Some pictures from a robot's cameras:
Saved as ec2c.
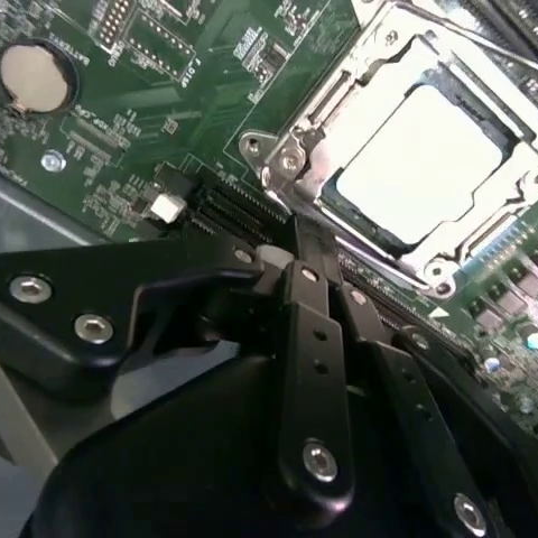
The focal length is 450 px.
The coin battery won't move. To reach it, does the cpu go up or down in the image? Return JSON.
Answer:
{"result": "up"}
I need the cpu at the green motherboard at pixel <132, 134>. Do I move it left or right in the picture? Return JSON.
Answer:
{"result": "left"}
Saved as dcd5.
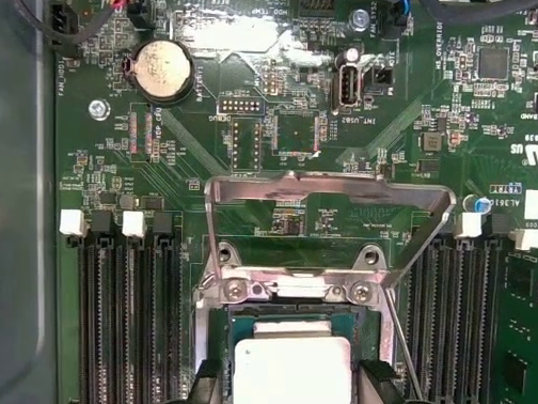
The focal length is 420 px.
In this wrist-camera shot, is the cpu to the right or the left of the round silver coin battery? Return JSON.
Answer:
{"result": "right"}
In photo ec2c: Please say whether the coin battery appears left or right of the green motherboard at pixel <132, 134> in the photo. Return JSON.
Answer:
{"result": "left"}
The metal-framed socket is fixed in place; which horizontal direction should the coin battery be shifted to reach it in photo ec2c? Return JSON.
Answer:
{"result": "right"}
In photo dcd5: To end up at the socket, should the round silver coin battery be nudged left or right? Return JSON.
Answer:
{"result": "right"}
